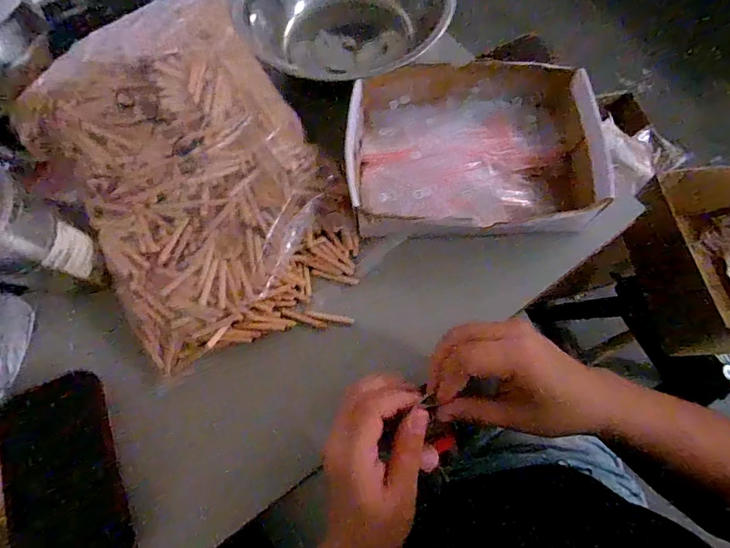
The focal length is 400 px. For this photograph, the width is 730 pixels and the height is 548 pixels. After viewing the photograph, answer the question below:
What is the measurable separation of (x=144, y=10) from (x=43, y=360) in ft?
1.165

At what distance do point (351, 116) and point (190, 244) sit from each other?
0.665ft

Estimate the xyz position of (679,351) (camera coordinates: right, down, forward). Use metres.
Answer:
(0.518, 0.125, 0.678)

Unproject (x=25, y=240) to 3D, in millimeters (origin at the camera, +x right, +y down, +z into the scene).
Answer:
(-275, -28, 322)

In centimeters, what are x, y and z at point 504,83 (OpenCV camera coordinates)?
(15.1, -20.9, 42.6)

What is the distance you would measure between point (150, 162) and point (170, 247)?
78 millimetres

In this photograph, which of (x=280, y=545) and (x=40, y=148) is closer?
(x=40, y=148)

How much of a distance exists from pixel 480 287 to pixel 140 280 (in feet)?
1.062

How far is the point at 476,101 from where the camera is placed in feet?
1.425

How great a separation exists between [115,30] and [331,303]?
12.95 inches

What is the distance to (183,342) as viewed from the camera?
0.377m

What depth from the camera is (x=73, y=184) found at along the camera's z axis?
0.355 meters

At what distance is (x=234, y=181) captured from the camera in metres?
0.385

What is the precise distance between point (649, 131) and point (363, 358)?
0.720 meters

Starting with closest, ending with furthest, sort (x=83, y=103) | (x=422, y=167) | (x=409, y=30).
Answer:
(x=83, y=103)
(x=422, y=167)
(x=409, y=30)

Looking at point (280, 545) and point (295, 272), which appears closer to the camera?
point (295, 272)

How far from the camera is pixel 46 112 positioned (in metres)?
0.340

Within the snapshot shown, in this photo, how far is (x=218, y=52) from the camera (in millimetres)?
370

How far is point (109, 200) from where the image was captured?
1.183 feet

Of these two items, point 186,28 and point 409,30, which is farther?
point 409,30

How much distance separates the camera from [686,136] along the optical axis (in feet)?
2.302

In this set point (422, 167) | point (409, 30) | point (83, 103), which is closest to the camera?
point (83, 103)

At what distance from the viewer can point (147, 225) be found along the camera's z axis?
36.2cm
